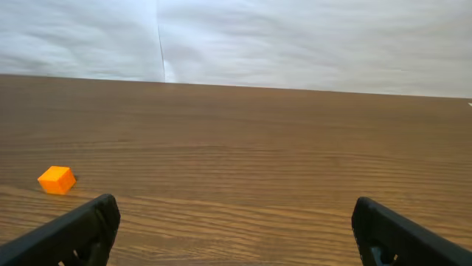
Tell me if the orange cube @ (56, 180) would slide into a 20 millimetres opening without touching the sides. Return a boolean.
False

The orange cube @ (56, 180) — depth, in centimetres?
31.2

